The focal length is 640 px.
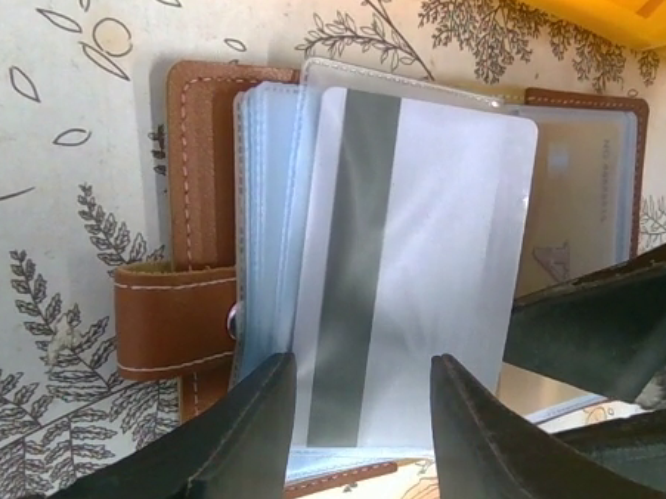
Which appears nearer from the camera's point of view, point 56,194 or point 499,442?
point 499,442

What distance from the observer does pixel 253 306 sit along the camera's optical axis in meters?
0.139

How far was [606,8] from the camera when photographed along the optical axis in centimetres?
15.5

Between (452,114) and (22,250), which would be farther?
(452,114)

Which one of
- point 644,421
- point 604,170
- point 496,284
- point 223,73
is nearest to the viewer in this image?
point 644,421

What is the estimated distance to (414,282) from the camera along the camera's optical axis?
5.97 inches

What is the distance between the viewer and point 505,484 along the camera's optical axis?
0.237 ft

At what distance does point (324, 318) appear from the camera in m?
0.146

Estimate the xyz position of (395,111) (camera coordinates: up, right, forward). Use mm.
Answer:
(31, 14, 142)

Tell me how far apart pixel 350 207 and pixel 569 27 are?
106mm

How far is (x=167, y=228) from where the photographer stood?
13.9 centimetres

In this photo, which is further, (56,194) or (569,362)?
(569,362)

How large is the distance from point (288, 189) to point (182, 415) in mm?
55

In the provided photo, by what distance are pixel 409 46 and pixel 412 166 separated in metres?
0.039

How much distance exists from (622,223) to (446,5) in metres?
0.088

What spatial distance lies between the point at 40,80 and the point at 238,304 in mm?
57

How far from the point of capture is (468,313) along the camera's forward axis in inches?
6.19

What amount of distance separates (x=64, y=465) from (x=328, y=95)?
95 mm

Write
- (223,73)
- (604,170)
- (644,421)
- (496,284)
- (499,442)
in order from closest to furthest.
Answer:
(499,442), (644,421), (223,73), (496,284), (604,170)

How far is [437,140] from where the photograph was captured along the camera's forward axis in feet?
0.482

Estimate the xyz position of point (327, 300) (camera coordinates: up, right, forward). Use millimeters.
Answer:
(-12, -1, 146)

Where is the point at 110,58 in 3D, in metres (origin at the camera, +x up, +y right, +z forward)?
(0.038, -0.044, 0.130)

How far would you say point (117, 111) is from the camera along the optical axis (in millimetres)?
132
